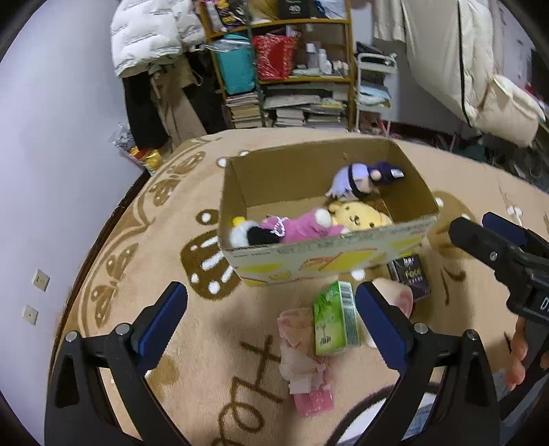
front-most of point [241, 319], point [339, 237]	point [339, 237]
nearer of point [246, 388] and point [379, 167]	point [246, 388]
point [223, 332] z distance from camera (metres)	0.245
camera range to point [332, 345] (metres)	0.177
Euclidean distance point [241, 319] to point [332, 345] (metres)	0.126
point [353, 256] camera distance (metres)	0.225
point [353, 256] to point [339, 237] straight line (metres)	0.056
